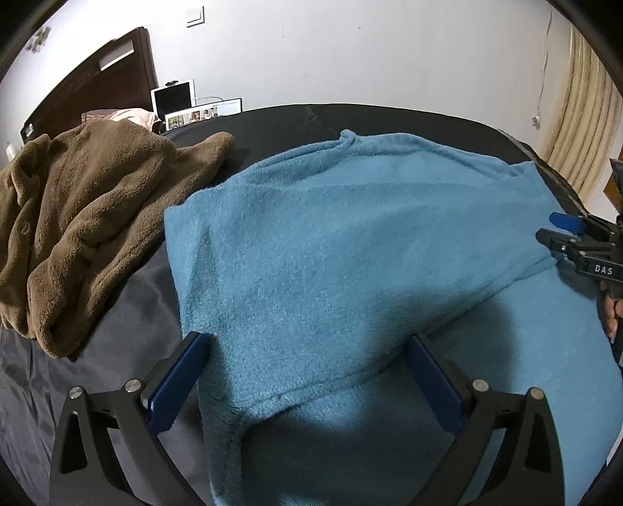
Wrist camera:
* **camera-to-black bed cover seen at (128, 310) distance (centimeters):** 13.4
* **3D distance between the tablet seen at (173, 95) and the blue knit sweater seen at (350, 241) (centimeters):** 95.4
* **estimated depth of the spot at (214, 198) (centimeters):** 14.9
* **measured depth of the spot at (261, 74) (centimeters):** 71.3
